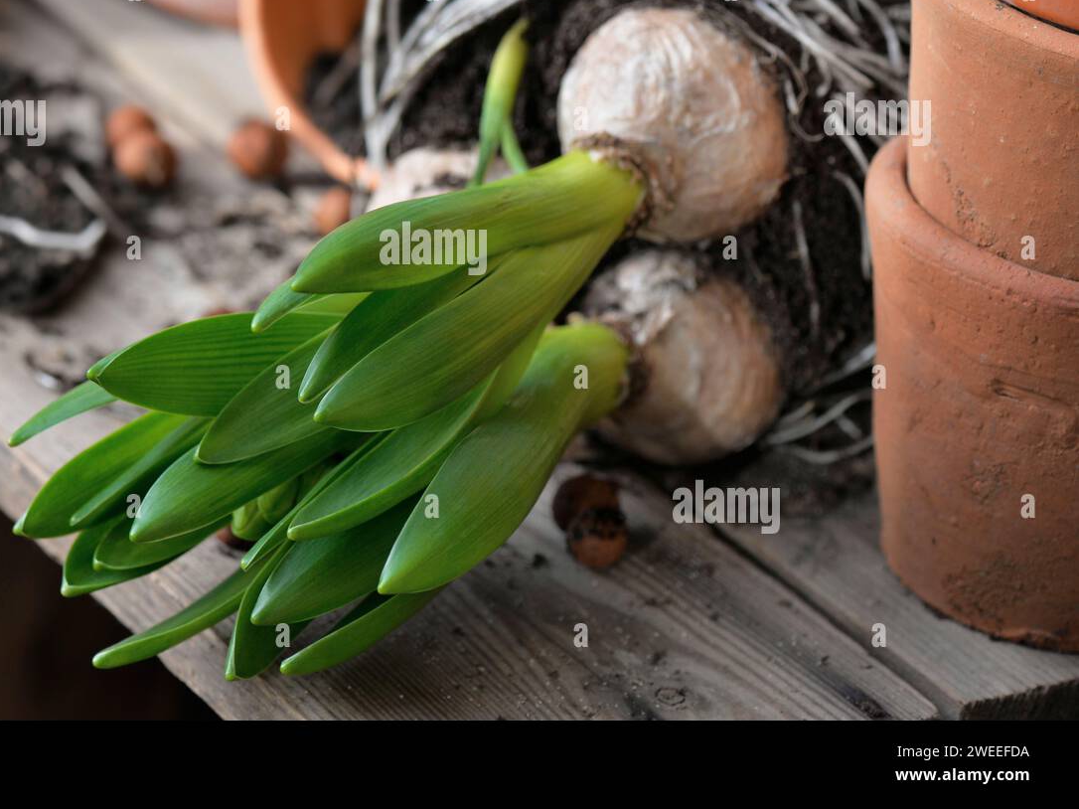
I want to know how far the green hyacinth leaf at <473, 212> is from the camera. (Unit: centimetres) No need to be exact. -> 53 cm
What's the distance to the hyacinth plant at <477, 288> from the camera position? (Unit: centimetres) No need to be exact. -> 52 cm
